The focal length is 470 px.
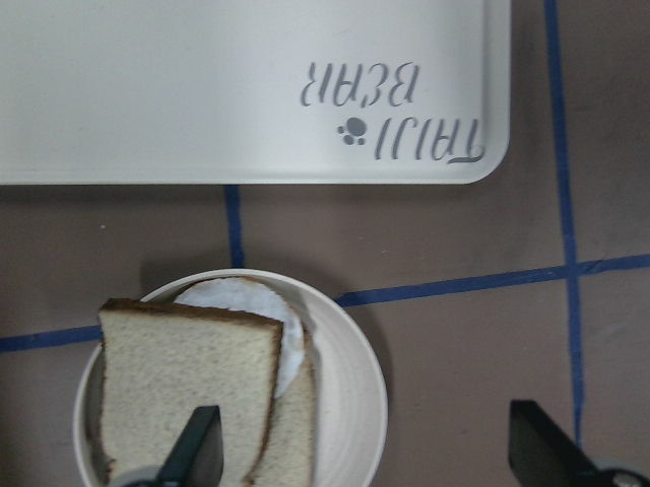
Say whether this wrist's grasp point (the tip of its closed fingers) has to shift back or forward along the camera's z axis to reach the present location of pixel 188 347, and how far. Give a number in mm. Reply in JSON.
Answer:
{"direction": "forward", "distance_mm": 121}

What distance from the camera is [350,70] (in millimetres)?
328

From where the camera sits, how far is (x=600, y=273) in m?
0.354

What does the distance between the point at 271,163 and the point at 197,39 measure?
0.096 meters

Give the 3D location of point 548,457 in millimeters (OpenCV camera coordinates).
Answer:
(56, 54, 119)

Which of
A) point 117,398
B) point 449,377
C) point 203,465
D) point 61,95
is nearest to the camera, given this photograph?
point 203,465

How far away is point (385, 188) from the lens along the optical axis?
1.101 feet

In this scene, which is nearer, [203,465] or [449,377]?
[203,465]

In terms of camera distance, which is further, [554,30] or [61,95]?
[554,30]

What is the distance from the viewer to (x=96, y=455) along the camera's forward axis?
0.302m

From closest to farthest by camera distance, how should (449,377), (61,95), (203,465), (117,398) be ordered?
1. (203,465)
2. (117,398)
3. (61,95)
4. (449,377)

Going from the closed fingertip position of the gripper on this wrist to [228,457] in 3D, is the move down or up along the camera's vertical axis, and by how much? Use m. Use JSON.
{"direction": "down", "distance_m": 0.075}

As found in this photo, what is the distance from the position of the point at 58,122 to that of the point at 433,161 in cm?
25.4

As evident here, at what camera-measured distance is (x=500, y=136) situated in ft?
1.106

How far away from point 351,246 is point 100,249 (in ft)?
0.562

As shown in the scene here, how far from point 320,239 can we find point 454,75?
0.496 feet

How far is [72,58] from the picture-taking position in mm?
308

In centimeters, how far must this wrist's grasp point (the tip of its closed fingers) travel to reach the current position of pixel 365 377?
16.4

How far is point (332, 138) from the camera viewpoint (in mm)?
328

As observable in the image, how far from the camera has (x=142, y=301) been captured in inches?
11.28

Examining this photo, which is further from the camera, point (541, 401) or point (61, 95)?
point (541, 401)

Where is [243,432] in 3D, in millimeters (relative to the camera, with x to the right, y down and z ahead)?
(-52, 116, 290)

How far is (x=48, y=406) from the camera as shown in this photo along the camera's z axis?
1.045ft

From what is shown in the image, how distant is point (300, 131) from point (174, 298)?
0.140m

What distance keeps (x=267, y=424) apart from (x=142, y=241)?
14.6 centimetres

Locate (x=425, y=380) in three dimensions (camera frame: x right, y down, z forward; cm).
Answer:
(7.1, 10.0, 34.3)

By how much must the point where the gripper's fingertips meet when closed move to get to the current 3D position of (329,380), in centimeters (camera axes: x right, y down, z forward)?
(-1.0, 3.9, 17.1)
